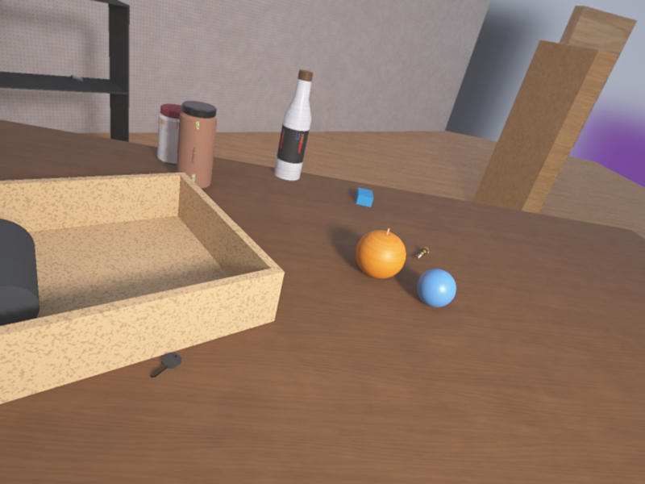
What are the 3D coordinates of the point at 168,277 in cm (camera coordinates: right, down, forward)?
(-20.3, 4.6, 57.2)

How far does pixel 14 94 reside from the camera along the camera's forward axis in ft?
7.697

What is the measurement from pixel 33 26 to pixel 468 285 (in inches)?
103.05

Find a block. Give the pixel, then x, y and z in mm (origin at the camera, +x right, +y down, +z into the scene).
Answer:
(364, 197), at (90, -97, 936)

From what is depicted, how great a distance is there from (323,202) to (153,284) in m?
0.440

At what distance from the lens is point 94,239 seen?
2.003 ft

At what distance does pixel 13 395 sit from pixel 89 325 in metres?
0.085

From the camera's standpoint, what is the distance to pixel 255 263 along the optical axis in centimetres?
53.8

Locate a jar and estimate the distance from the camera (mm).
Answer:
(197, 141), 777 mm

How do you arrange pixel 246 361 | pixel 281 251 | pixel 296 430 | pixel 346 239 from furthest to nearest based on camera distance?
pixel 346 239
pixel 281 251
pixel 246 361
pixel 296 430

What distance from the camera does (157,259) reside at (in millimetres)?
601

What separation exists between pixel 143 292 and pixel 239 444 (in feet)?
0.782

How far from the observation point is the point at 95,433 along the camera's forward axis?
36.8 cm

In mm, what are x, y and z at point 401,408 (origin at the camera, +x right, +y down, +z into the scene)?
(85, 179, 466)

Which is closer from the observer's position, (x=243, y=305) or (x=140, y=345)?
(x=140, y=345)

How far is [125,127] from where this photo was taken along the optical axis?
63.80 inches

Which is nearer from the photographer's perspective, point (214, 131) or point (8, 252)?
point (8, 252)

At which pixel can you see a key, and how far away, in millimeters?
(168, 363), 446 millimeters

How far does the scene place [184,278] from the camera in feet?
1.890

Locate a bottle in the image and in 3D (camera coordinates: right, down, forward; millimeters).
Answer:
[294,131], at (-60, -237, 925)

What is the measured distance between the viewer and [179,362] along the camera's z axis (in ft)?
1.479
